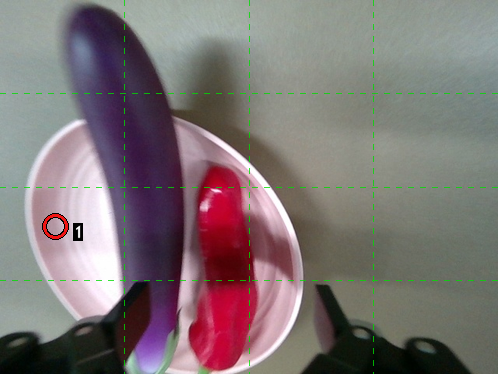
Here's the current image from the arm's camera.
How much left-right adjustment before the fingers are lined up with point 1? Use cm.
left 13.4

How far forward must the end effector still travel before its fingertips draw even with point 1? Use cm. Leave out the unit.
5.8

